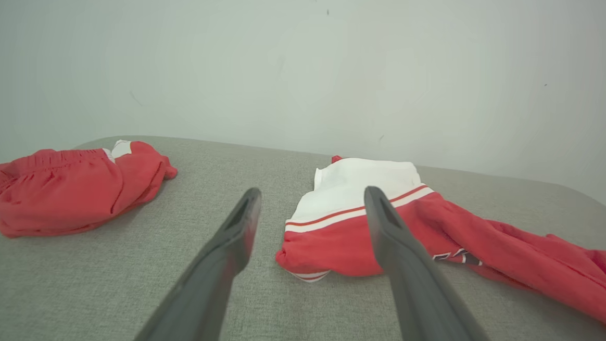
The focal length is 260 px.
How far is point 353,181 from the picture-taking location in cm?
29.5

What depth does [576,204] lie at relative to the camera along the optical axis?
45.6 cm

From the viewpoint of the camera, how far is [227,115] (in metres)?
0.601

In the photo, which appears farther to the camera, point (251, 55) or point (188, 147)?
point (251, 55)

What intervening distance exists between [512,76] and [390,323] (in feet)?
2.209

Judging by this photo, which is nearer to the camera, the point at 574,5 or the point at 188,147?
the point at 188,147

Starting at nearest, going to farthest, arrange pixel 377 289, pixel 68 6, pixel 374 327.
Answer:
pixel 374 327, pixel 377 289, pixel 68 6

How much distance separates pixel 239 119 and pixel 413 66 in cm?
41.3

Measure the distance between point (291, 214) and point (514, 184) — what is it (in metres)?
0.488

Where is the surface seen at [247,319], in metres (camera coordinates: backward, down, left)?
(-0.185, 0.114, 0.042)

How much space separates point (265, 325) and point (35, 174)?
25.3cm

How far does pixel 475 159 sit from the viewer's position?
0.669 metres

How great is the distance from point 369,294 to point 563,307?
20.5 cm

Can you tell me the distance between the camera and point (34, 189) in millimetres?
218

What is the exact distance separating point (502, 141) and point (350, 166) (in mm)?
581

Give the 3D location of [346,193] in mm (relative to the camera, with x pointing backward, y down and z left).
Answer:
(-277, 25, -49)

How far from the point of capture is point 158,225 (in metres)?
0.252

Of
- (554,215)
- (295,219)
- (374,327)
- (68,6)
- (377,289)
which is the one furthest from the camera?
(68,6)

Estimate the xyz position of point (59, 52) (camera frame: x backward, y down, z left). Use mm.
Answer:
(-533, -248, 512)

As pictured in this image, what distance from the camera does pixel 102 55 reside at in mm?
540

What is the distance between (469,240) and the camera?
0.233 m

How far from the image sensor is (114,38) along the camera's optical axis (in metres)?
0.529

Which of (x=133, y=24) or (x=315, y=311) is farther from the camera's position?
(x=133, y=24)
